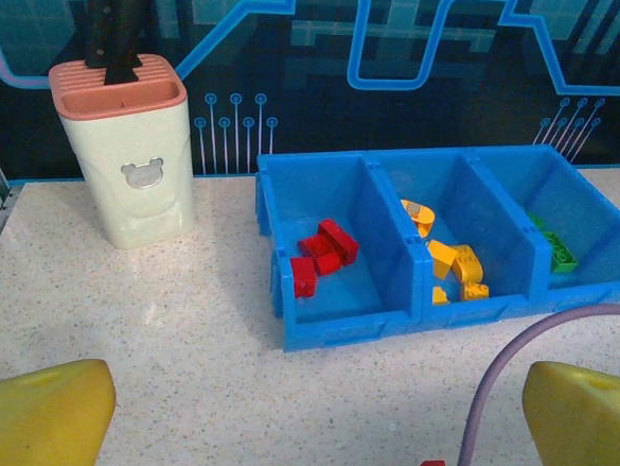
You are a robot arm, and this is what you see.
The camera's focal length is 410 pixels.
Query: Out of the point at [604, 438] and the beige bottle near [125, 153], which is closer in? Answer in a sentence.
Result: It looks like the point at [604, 438] is nearer.
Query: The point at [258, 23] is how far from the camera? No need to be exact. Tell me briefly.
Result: Somewhere near 55 centimeters.
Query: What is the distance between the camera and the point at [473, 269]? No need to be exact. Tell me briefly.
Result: Somewhere near 56 centimeters.
